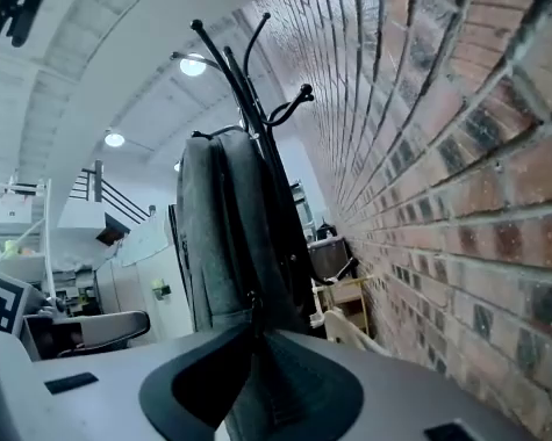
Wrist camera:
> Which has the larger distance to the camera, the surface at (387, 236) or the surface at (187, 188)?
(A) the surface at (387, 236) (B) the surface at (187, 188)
(A)
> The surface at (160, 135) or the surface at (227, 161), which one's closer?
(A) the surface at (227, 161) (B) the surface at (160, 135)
(A)
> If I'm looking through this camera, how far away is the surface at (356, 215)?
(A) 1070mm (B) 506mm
(A)
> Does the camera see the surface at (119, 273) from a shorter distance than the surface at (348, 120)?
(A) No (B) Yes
(A)
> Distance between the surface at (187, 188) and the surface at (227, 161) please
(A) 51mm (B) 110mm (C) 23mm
(A)
